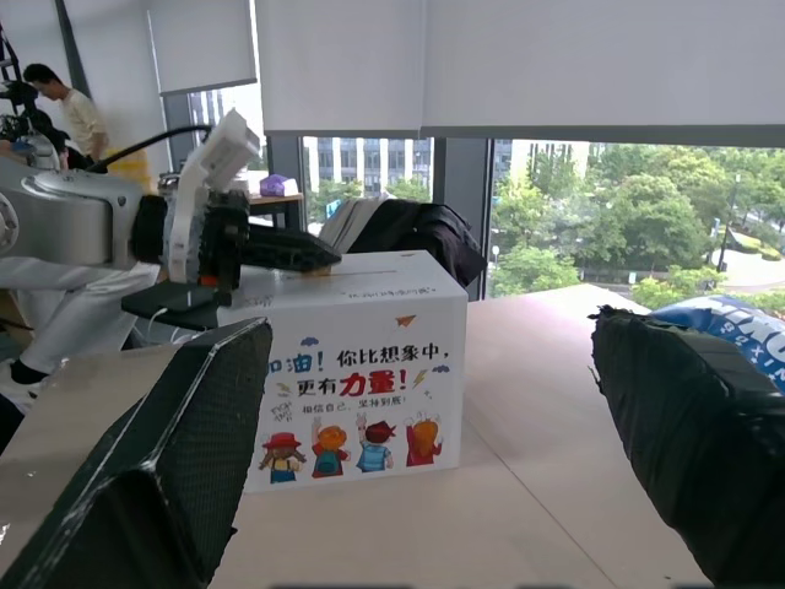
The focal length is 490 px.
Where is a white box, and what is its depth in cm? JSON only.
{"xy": [367, 367], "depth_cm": 32.4}
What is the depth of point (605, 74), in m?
0.60
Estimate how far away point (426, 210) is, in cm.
92.6
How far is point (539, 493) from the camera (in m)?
0.34
